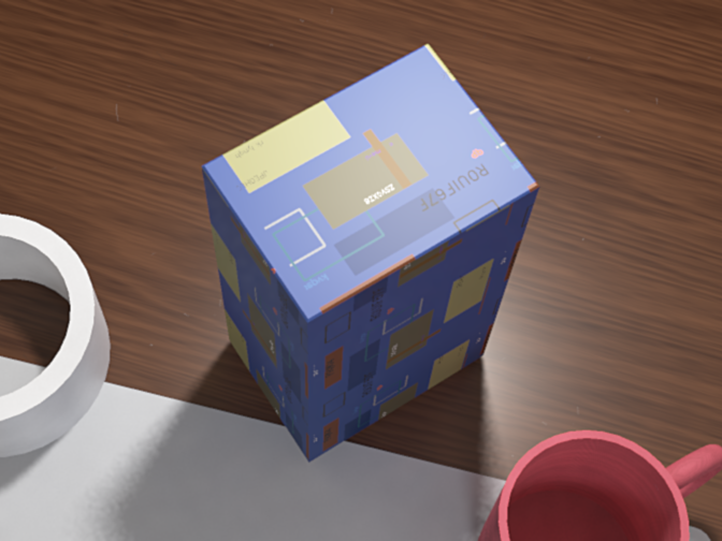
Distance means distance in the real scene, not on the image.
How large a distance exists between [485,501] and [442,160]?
0.19 meters

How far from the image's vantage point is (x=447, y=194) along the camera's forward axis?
1.500ft

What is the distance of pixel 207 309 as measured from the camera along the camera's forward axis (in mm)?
620

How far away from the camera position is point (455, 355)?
1.915 ft

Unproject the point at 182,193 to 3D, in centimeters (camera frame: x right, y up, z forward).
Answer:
(-8.6, 3.7, 64.4)

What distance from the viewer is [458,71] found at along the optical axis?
26.64 inches

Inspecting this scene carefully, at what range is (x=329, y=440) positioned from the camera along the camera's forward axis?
579 millimetres

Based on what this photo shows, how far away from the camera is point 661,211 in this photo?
64.8 centimetres

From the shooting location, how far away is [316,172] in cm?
45.9

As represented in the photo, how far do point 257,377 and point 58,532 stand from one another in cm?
10.8

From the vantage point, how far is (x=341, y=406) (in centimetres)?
54.4

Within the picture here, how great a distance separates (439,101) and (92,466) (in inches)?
9.27

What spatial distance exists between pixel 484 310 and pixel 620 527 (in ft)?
0.38

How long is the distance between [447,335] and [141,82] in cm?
22.3

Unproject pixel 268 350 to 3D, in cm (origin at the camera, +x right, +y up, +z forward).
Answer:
(-3.7, -3.2, 53.3)

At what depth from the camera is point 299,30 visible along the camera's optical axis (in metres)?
0.68

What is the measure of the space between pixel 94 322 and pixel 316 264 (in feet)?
0.51

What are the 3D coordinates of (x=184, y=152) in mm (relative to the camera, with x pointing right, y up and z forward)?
(-86, 57, 653)
